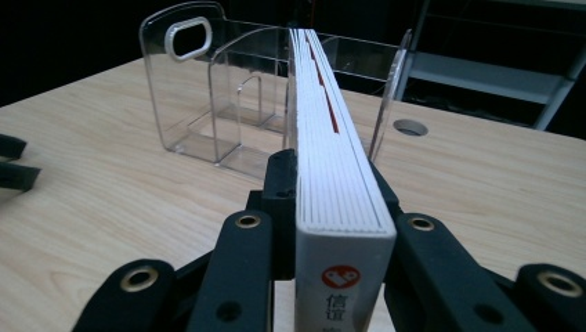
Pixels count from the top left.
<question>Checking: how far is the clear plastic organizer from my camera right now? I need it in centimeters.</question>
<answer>The depth is 29.7 centimetres.</answer>
